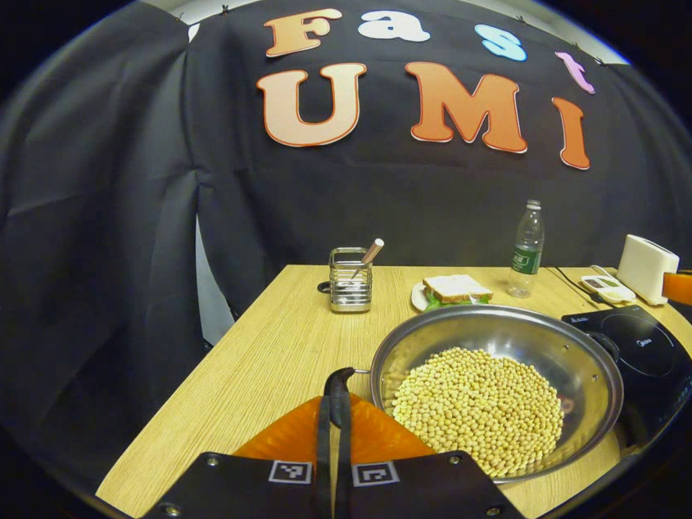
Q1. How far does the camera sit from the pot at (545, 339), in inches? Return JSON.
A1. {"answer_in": 10.3}

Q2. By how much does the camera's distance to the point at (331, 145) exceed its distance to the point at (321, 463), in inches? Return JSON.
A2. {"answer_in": 23.7}

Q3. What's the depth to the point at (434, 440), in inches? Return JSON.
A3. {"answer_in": 6.8}

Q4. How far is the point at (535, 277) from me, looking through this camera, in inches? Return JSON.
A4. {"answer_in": 17.7}

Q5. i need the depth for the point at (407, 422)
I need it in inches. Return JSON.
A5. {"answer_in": 7.7}

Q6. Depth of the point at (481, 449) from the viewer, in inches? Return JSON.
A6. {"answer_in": 5.9}

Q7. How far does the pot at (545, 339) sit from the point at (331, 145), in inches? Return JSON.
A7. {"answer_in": 27.8}

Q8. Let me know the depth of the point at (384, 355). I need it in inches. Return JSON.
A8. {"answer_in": 9.1}

